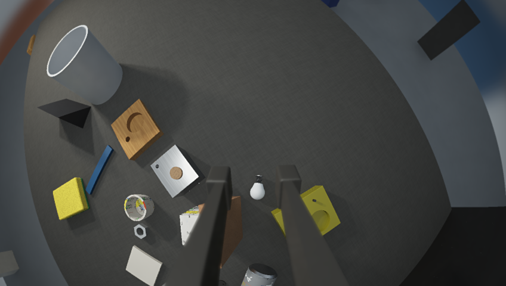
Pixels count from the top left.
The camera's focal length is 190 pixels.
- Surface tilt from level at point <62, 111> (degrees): 57 deg
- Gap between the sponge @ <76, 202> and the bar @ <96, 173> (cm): 0.8 centimeters
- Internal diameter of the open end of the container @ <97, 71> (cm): 11.5 centimeters
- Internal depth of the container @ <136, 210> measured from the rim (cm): 3.4 centimeters
